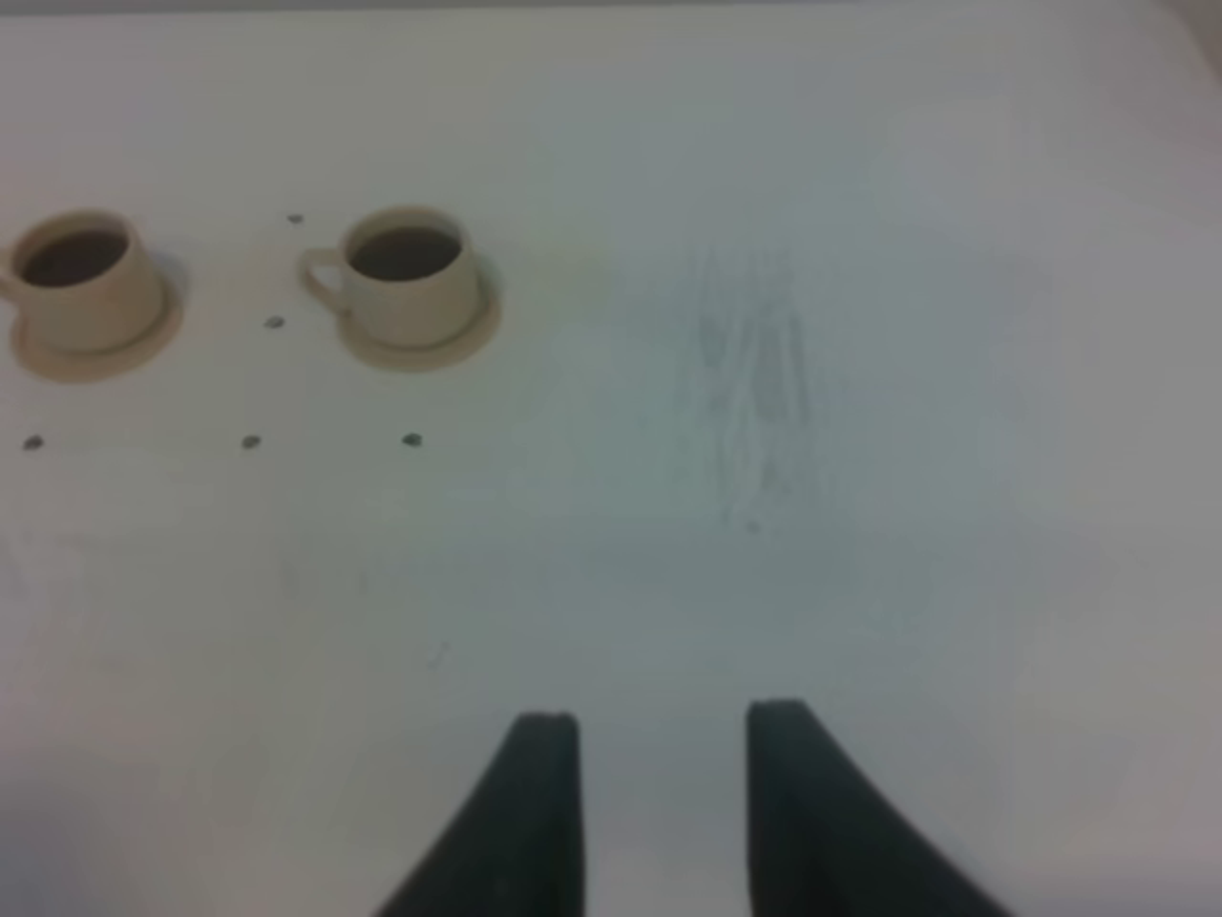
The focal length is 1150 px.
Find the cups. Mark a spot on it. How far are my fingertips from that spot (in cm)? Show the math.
Where the fingertips would meet: pixel (651, 762), depth: about 12.0 cm
Cups: pixel (83, 285), depth: about 47.3 cm
Ahead = object depth - fingertip depth = 47.3 - 12.0 = 35.3 cm
Right of the fingertips: about -21.8 cm
Down from the fingertips: about -10.5 cm
Total distance = sqrt(ahead^2 + right^2 + down^2) = sqrt(35.3^2 + (-21.8)^2 + (-10.5)^2) = 42.8 cm
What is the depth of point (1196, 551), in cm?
42.2
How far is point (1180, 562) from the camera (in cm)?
41.9
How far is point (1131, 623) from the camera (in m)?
0.403
